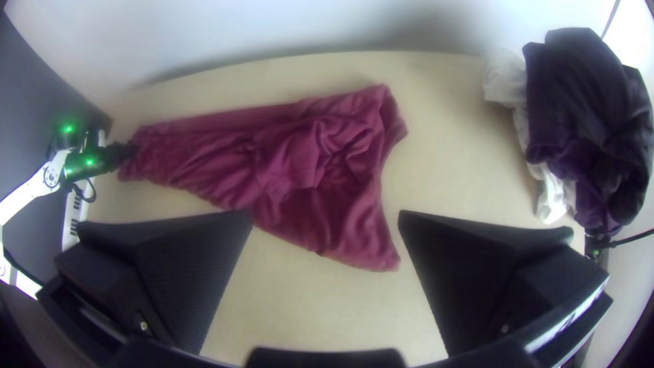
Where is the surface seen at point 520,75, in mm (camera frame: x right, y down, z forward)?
(303, -157, 243)

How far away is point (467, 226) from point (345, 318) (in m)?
0.26

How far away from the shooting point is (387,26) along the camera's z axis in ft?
1.42

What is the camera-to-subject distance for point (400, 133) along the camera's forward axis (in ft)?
1.02

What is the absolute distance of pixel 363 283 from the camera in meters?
0.28

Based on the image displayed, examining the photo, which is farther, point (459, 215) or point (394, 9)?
point (394, 9)

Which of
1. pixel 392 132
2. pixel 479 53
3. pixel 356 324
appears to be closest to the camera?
pixel 356 324

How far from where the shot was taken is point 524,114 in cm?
25.1

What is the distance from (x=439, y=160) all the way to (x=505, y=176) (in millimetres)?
110

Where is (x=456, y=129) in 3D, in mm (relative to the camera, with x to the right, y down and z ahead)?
(195, -77, 308)

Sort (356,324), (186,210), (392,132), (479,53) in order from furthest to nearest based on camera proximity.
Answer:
(479,53), (186,210), (392,132), (356,324)

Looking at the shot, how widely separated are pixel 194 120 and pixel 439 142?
0.45m

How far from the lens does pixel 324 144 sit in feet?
1.06

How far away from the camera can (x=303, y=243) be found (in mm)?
302

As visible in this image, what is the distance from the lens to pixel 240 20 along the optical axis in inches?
17.29

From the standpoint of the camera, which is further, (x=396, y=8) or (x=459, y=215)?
(x=396, y=8)

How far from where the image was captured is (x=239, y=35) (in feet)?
1.60

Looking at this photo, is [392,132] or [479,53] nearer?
[392,132]

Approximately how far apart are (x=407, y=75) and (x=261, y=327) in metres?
0.46

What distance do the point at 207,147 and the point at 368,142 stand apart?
0.27 metres

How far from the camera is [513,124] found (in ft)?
0.94

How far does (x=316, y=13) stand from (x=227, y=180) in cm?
40.0

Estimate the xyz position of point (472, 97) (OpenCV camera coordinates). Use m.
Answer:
(0.242, -0.135, 0.315)
